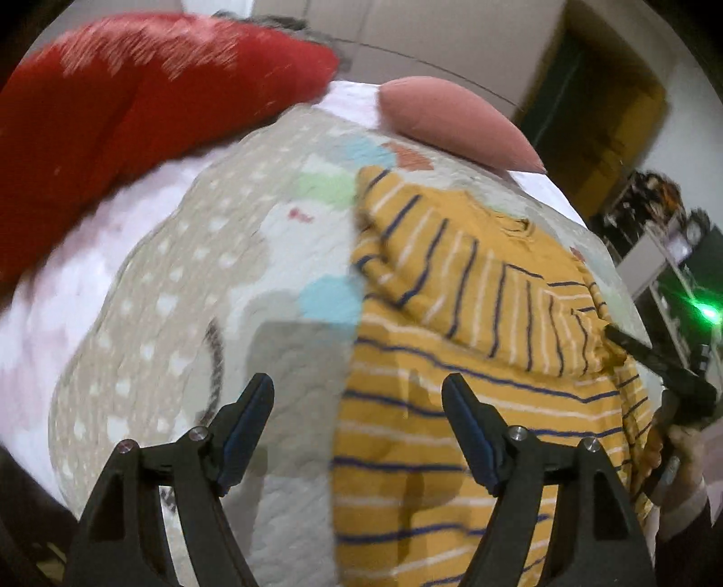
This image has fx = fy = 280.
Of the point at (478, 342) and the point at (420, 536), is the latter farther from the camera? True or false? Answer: false
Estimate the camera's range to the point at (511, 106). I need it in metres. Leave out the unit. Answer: 1.504
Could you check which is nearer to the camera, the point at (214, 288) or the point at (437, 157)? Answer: point at (214, 288)
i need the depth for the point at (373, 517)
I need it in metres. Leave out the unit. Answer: 0.109
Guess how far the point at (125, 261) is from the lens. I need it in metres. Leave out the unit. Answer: 0.165
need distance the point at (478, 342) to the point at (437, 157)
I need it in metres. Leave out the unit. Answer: 0.400
